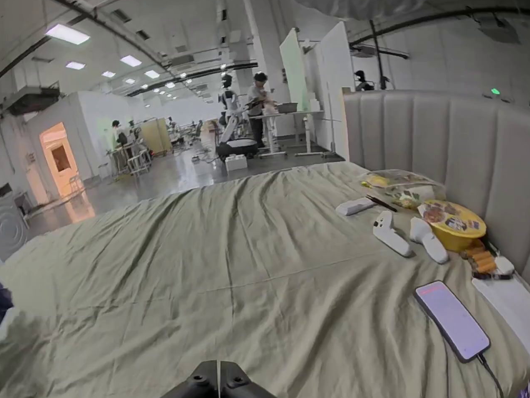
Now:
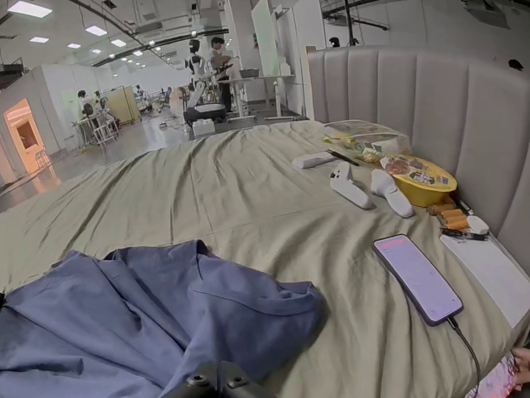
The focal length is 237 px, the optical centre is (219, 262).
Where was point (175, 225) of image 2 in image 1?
[232, 270]
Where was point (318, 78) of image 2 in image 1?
[355, 121]
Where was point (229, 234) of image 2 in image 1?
[285, 282]
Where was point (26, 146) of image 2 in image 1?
[60, 169]
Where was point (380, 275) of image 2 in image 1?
[421, 320]
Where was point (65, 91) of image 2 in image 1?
[100, 119]
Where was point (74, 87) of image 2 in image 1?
[108, 116]
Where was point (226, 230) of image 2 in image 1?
[282, 277]
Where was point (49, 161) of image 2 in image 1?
[83, 186]
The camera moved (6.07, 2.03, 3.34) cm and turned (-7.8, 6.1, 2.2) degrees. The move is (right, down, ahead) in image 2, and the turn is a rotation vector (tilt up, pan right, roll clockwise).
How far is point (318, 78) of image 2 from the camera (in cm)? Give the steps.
Same point in image 1: (355, 121)
Lens distortion: too large to triangulate
Estimated depth ~ 74.3 cm
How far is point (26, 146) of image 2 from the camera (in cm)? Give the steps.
Same point in image 1: (60, 169)
Lens distortion: too large to triangulate
Estimated depth ~ 501.0 cm
